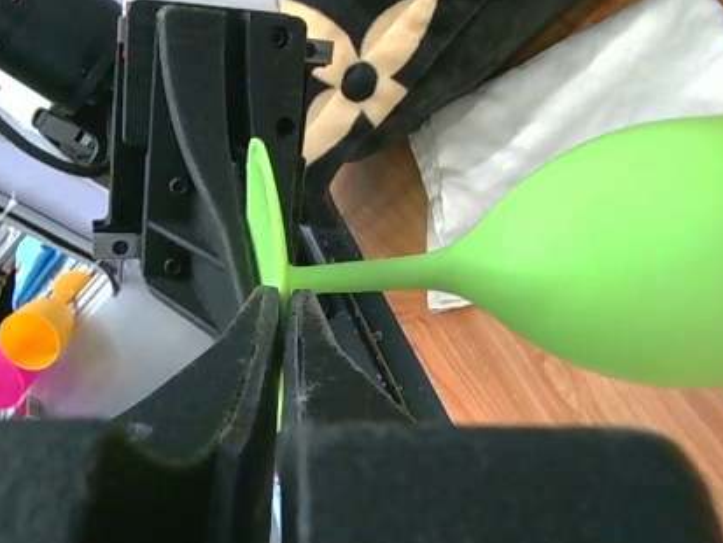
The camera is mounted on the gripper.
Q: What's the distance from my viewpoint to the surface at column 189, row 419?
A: About 79 millimeters from the camera.
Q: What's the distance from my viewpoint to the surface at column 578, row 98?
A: About 498 millimeters from the camera.
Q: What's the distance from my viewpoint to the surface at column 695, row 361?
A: About 178 millimeters from the camera.
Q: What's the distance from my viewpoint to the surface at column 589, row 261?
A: About 175 millimeters from the camera.
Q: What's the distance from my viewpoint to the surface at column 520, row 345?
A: About 454 millimeters from the camera.
